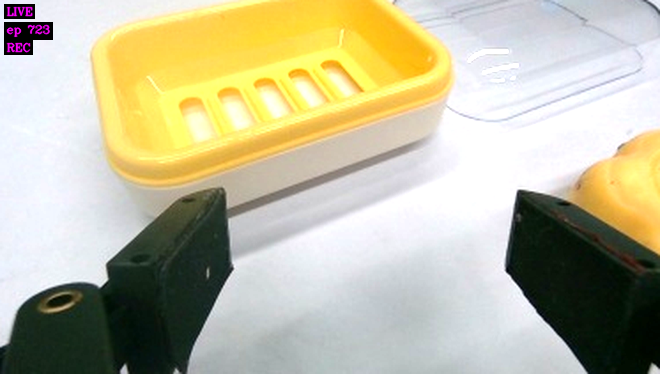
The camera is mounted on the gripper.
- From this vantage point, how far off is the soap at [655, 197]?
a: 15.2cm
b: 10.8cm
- b: 10.8cm
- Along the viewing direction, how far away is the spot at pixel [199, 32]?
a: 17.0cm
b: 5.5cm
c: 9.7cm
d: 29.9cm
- a: 17.0cm
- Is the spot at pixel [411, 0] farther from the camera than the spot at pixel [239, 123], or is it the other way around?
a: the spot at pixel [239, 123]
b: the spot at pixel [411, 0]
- b: the spot at pixel [411, 0]
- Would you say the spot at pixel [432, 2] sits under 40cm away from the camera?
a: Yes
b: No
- a: Yes
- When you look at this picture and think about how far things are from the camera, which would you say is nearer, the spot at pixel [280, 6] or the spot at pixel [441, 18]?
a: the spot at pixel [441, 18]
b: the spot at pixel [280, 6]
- b: the spot at pixel [280, 6]
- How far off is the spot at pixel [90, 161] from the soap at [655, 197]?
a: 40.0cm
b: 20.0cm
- b: 20.0cm
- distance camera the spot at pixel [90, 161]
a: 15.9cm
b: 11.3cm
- a: 15.9cm
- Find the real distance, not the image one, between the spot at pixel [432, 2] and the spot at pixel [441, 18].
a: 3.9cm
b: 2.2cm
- b: 2.2cm
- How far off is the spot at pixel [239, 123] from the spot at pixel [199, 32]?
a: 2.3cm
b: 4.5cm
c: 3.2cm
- b: 4.5cm
